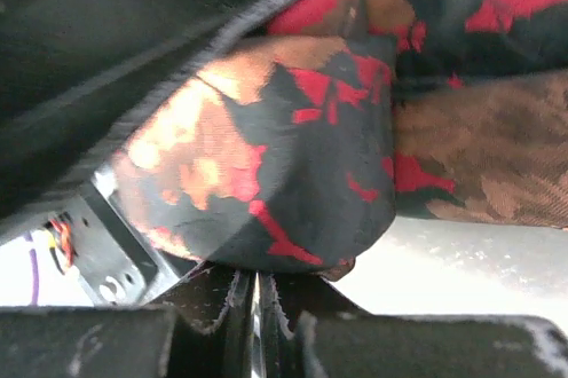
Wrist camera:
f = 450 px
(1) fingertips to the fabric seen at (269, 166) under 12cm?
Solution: yes
